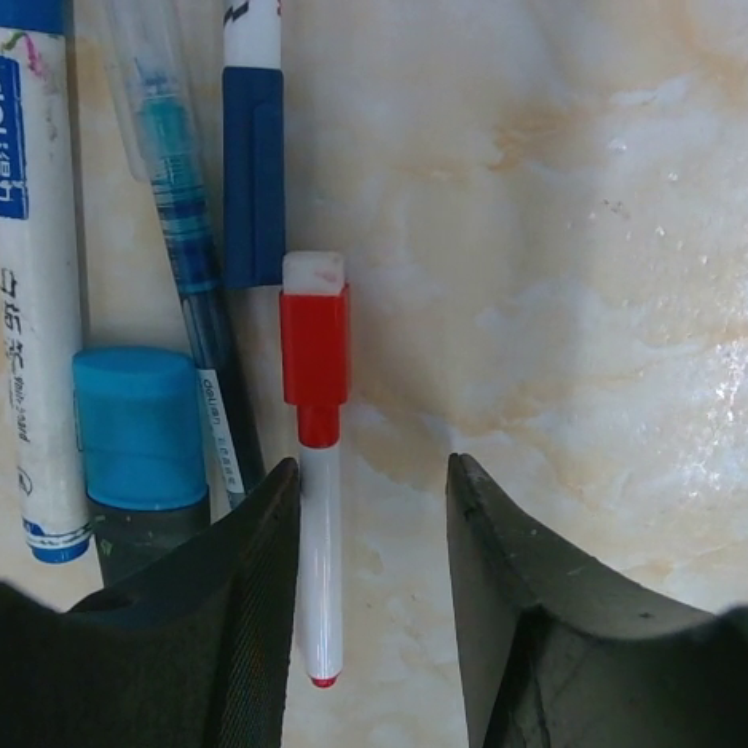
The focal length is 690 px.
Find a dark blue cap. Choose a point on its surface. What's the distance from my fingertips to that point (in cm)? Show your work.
Where the fingertips would meet: at (378, 472), depth ≈ 14.9 cm
Dark blue cap: at (251, 86), depth ≈ 12.1 cm
Forward = object depth - fingertip depth = 12.1 - 14.9 = -2.8 cm
Right of the fingertips ≈ -2.2 cm
Down from the fingertips ≈ -7.1 cm
Straight-line distance = √(forward² + right² + down²) = √((-2.8)² + (-2.2)² + (-7.1)²) = 7.9 cm
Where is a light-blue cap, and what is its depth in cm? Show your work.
Location: (139, 415)
Opposite edges: (133, 346), (146, 510)
Size in pixels = √((146 - 133)² + (510 - 346)²) = 165 px
True size ≈ 3.5 cm
Distance = focal length · true size / size in pixels = 690 · 3.5 / 165 = 14.6 cm
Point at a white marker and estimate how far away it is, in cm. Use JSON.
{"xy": [40, 200], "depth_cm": 12.8}
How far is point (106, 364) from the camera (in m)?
0.141
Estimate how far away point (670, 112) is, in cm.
12.6
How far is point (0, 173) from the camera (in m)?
0.125
